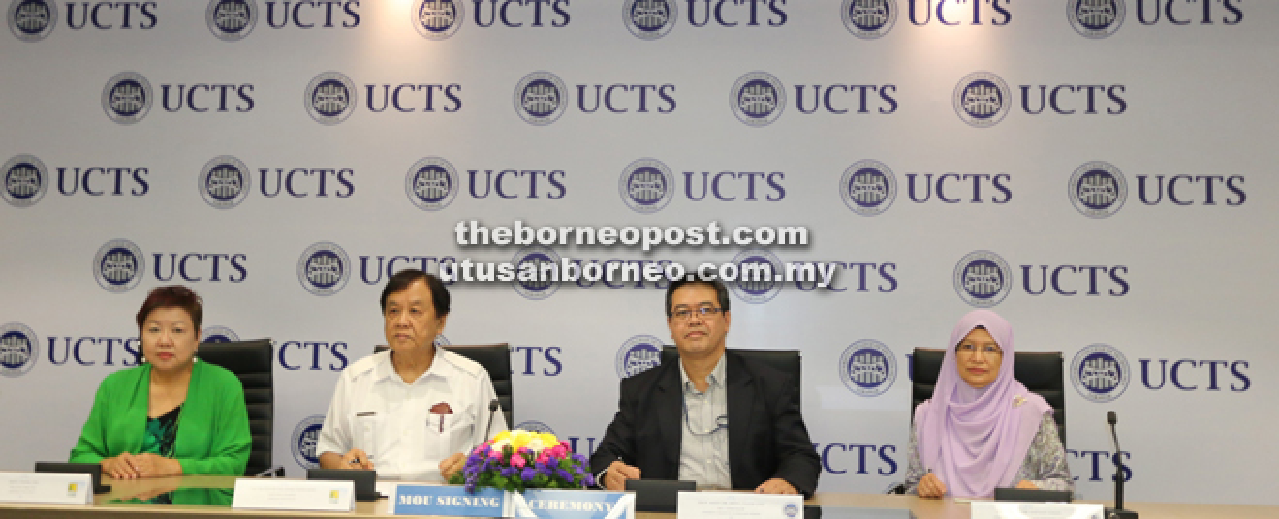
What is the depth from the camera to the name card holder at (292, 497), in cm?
209.4
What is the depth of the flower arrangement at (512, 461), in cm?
209.2
